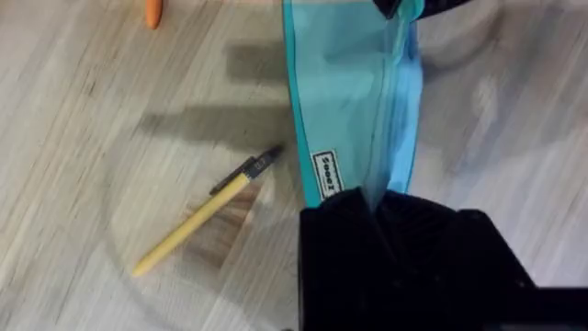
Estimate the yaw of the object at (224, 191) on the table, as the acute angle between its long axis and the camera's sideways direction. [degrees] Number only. 41
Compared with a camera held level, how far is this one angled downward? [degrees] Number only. 84
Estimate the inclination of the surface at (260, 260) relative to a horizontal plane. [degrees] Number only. 0
